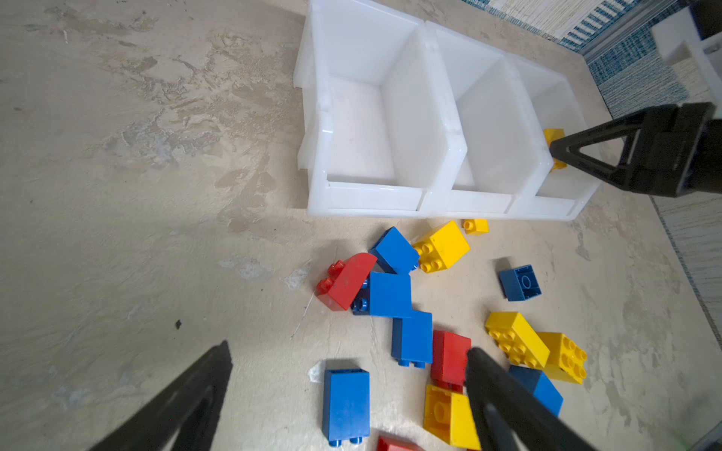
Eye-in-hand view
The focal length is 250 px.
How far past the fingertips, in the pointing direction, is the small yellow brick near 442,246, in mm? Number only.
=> 141
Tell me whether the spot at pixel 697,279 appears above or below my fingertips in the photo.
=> above
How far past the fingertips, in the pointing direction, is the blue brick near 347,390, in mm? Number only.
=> 52
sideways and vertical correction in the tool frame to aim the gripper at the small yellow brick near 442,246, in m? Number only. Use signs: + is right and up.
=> +0.091, -0.042
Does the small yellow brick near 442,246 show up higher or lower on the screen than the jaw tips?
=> higher
